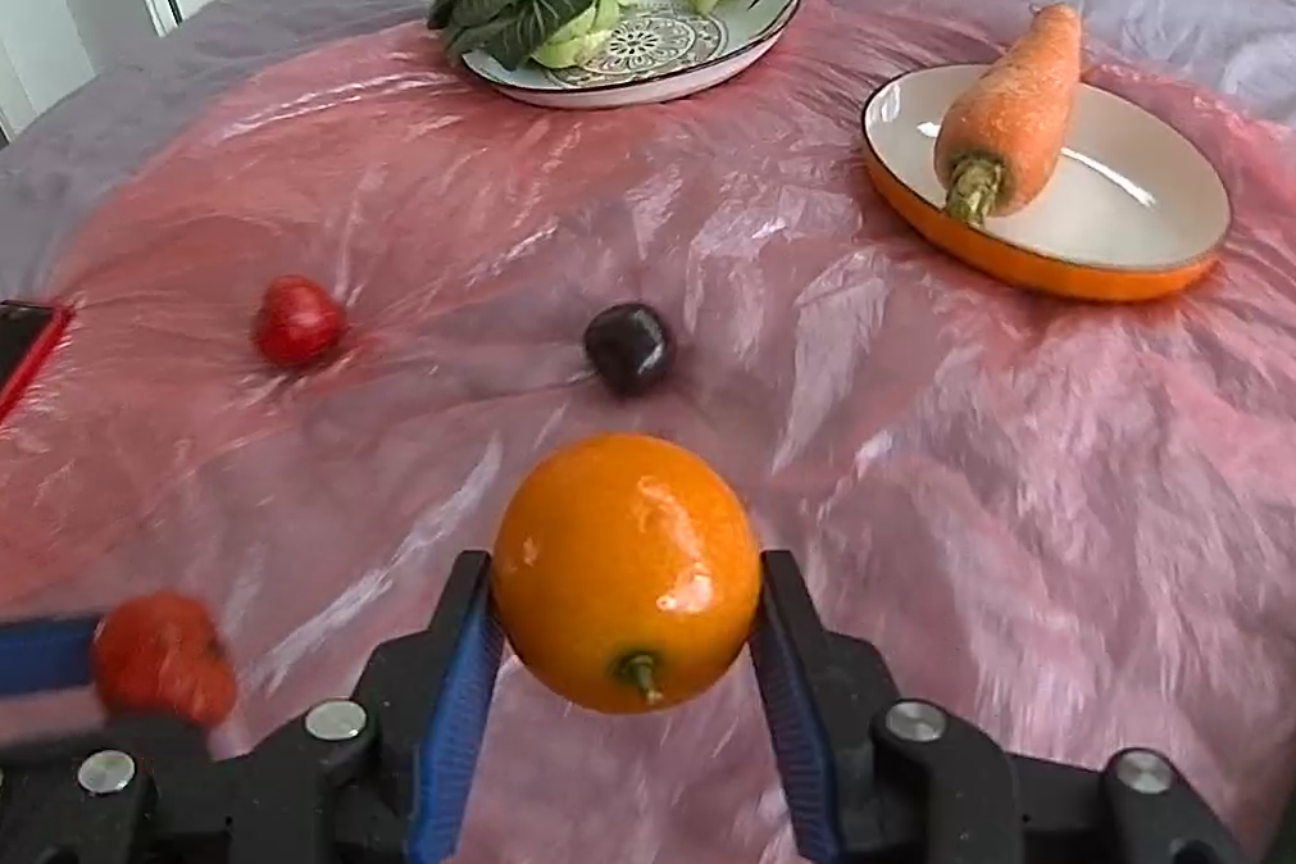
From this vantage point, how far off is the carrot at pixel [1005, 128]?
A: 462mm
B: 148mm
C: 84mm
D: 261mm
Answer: D
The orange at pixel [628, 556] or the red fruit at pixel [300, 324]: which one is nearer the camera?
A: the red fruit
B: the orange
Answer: B
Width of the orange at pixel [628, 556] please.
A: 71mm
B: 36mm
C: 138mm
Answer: B
